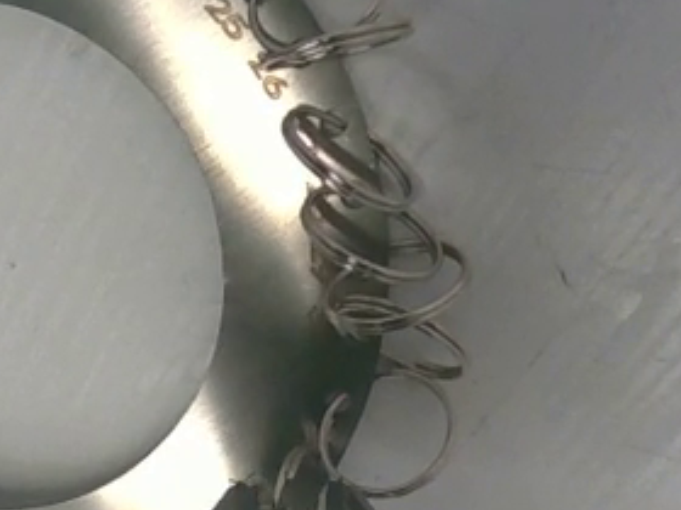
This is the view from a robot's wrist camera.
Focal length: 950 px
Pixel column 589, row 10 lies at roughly 15 cm from the camera.
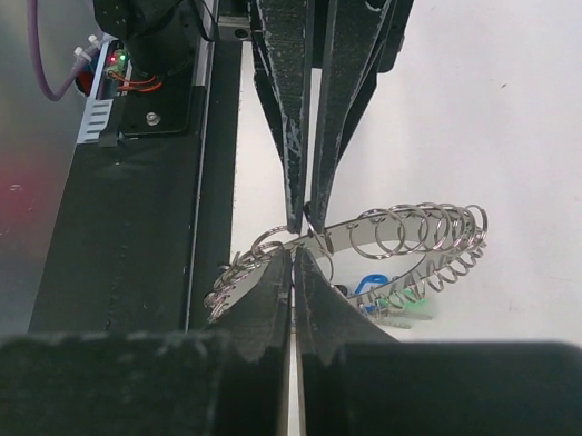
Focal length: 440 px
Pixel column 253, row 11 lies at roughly 14 cm from the camera.
